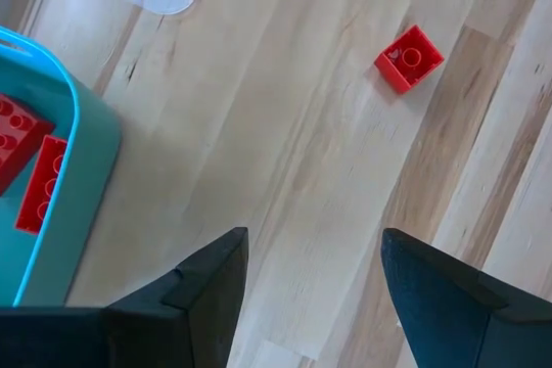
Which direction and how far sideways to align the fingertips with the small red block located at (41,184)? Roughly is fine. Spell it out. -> left by seventeen centimetres
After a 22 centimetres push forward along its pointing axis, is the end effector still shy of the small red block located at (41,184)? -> no
